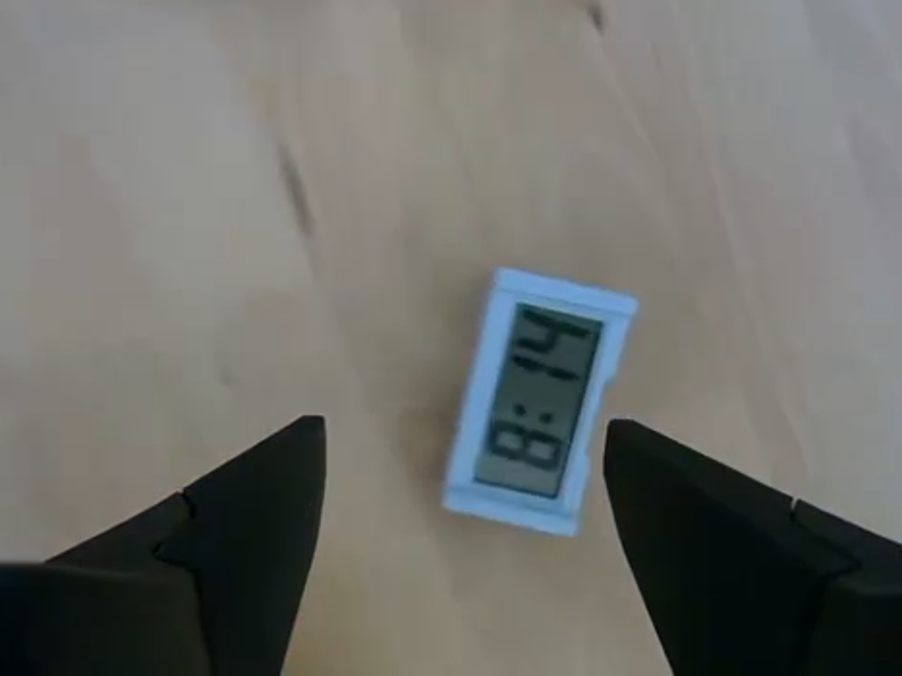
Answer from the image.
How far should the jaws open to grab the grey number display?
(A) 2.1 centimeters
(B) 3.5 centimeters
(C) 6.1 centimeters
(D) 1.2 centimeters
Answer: (B)
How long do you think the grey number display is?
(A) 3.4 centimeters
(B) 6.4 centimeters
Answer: (B)
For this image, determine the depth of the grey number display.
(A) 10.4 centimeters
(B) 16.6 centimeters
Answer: (B)
